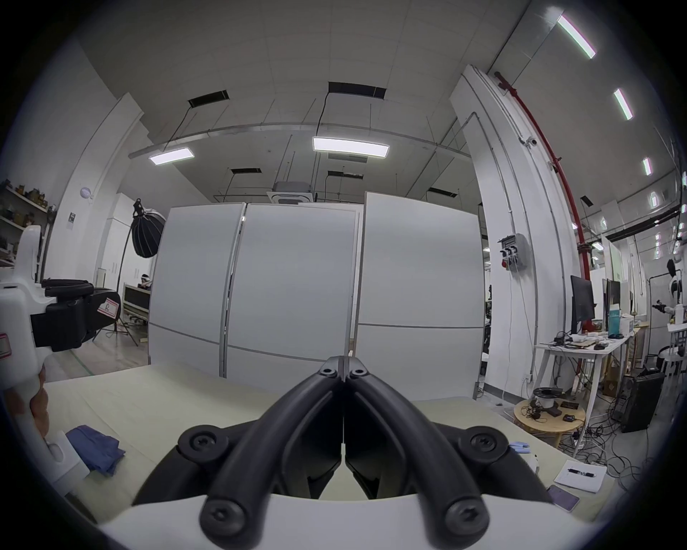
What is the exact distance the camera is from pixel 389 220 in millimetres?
1684

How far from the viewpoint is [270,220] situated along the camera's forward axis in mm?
1674

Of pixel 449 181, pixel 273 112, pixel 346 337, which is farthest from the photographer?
pixel 449 181

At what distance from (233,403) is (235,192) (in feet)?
29.53

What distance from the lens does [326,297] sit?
1563 millimetres

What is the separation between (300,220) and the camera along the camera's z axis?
1.68 metres

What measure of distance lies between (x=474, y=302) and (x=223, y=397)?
6.531ft

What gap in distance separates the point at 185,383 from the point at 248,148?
266.78 inches

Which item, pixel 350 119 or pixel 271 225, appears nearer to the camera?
pixel 271 225

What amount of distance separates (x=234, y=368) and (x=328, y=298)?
3.279 ft

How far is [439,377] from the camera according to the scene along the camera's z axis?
144.9cm

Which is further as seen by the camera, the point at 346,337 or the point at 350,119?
the point at 350,119

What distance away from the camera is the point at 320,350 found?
148.9 centimetres

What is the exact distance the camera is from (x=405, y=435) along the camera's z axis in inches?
2.48

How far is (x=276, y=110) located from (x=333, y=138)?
101.22 inches

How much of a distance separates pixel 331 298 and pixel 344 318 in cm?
17.9

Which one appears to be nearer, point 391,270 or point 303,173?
point 391,270

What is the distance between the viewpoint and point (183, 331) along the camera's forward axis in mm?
1455

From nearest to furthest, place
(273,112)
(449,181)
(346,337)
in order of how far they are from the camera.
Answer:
(346,337), (273,112), (449,181)

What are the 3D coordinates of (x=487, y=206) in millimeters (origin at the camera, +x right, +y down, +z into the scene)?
(2135, -1015, 2411)

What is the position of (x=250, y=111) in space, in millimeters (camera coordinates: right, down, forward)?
(-2359, -4177, 3712)

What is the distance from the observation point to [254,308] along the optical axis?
1.53 meters

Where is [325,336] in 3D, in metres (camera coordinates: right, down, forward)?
(-0.137, 0.462, 1.510)
